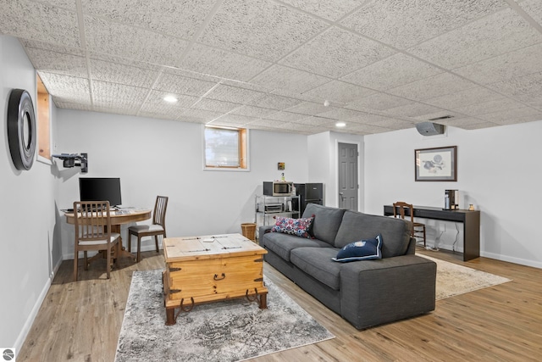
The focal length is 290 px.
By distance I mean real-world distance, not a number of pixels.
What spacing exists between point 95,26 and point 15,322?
219cm

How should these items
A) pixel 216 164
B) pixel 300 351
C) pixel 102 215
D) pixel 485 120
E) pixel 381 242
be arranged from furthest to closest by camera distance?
1. pixel 216 164
2. pixel 485 120
3. pixel 102 215
4. pixel 381 242
5. pixel 300 351

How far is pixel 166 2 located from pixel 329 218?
9.81 ft

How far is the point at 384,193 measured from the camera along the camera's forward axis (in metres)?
6.49

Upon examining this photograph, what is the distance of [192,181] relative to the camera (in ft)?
18.2

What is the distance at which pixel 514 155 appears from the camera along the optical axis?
15.0ft

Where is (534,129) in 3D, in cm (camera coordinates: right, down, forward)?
(397, -78, 439)

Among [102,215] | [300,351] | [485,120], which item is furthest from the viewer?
[485,120]

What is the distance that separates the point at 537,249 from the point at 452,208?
1210mm

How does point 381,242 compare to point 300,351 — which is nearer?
point 300,351

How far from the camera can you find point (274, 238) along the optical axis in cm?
402

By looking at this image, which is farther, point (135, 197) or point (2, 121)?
point (135, 197)

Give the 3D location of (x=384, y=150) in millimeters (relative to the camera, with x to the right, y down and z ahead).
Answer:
(2527, -676, 6477)

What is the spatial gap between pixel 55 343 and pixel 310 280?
2.27 metres

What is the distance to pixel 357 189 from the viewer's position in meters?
6.93

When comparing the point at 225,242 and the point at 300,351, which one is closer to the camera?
the point at 300,351

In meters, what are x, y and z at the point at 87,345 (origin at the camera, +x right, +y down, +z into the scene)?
(-1.40, 1.26, 2.23)

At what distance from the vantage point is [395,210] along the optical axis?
5305 millimetres

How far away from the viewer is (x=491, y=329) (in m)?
2.52

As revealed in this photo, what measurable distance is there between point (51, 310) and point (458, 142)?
630 cm

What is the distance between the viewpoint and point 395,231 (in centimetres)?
290

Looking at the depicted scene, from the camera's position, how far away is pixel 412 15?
5.91 ft

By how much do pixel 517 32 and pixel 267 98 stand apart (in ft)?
8.17
